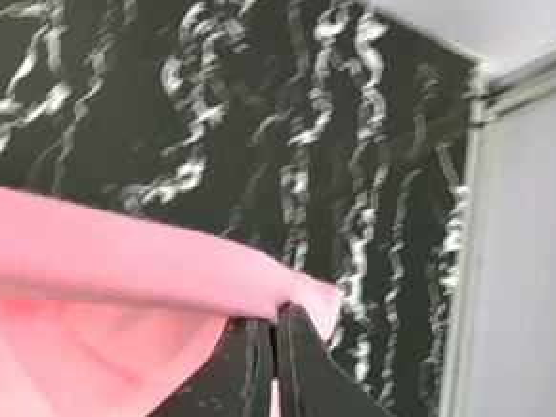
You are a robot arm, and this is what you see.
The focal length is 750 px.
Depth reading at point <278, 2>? 61.6 cm
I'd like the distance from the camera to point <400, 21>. 67.4 cm
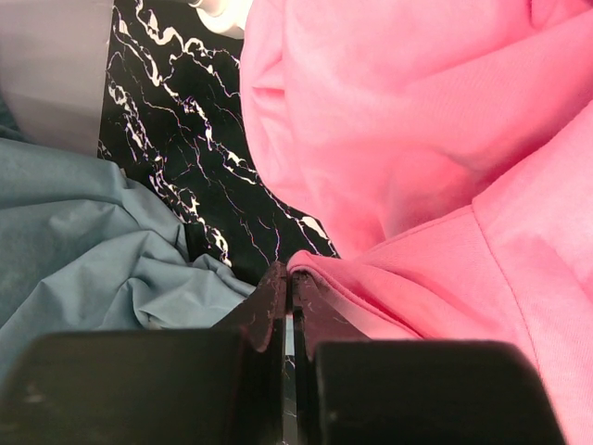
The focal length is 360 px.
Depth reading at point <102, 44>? 41.1 cm
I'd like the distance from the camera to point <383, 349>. 4.0 cm
